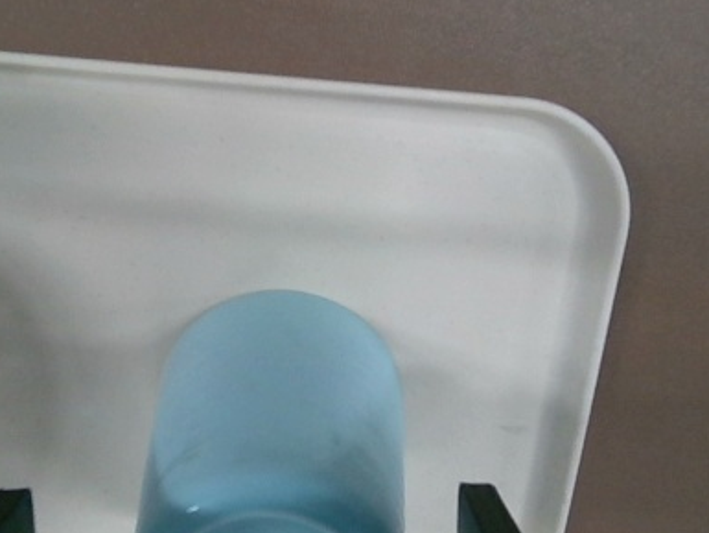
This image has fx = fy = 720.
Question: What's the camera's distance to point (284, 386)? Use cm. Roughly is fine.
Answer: From the lens, point (284, 386) is about 17 cm away.

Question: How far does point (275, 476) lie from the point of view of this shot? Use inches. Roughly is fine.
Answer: Measured from the camera, point (275, 476) is 5 in away.

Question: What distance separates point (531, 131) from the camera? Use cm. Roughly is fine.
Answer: From where the picture was taken, point (531, 131) is about 20 cm away.

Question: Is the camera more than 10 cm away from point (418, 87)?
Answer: Yes

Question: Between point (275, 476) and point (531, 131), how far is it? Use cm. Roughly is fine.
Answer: Taking depth into account, point (531, 131) and point (275, 476) are 12 cm apart.

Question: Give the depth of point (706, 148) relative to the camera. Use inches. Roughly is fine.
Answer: In this image, the depth of point (706, 148) is roughly 8 in.

